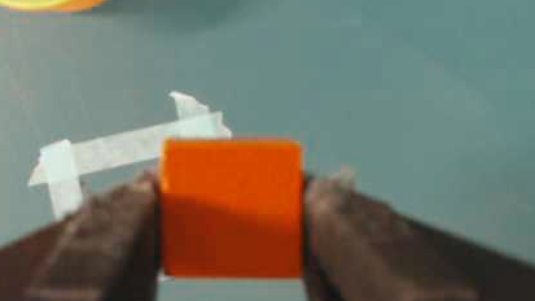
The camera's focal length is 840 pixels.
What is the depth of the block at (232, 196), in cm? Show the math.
True size ~ 2.2 cm
Opposite edges: (232, 140), (232, 278)
Apparent size = 278 - 140 = 138 px
Depth = focal length * true size / apparent size = 840 * 2.2 / 138 = 13.4 cm
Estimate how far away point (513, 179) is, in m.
0.260
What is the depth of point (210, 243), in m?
0.137
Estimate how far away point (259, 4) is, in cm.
25.9
